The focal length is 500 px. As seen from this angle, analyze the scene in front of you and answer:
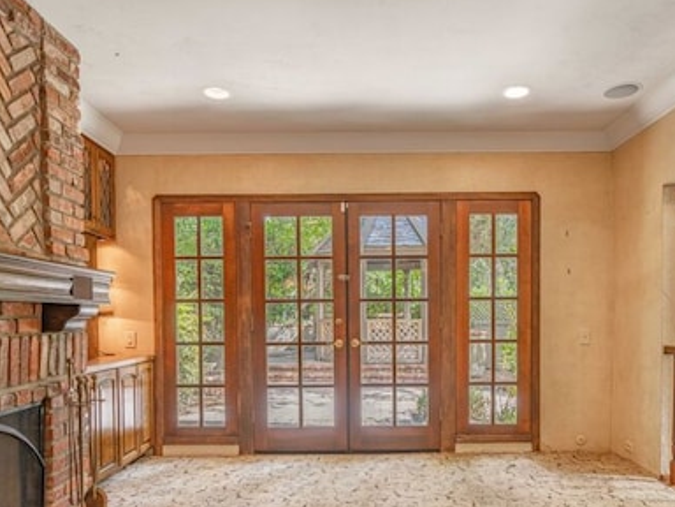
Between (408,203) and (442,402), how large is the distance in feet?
5.54

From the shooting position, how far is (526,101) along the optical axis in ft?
11.8

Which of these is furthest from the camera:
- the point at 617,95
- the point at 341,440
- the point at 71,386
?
the point at 341,440

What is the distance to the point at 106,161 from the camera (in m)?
4.31

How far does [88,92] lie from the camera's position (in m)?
3.67

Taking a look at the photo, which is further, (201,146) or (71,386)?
(201,146)

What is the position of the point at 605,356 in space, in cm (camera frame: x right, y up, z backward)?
(226, -87, -401)

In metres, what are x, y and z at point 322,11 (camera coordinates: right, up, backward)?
(-0.06, 1.16, -2.58)

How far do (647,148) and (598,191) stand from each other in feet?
1.97

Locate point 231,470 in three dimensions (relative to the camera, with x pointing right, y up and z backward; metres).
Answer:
(-0.80, -1.65, -3.74)

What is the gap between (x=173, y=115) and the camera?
4.01m

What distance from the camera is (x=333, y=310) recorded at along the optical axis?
422cm

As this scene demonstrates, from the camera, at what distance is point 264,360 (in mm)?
4232

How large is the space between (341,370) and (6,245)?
256cm

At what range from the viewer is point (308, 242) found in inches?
169

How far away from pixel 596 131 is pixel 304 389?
3.25m

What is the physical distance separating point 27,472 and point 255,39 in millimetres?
2469

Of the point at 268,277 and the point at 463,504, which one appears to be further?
the point at 268,277

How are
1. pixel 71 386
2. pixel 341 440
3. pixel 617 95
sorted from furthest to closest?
pixel 341 440 → pixel 617 95 → pixel 71 386

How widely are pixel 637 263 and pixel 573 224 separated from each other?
0.62 meters

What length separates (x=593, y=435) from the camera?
3949 mm

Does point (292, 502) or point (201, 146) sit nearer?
point (292, 502)

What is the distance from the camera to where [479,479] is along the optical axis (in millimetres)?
3360
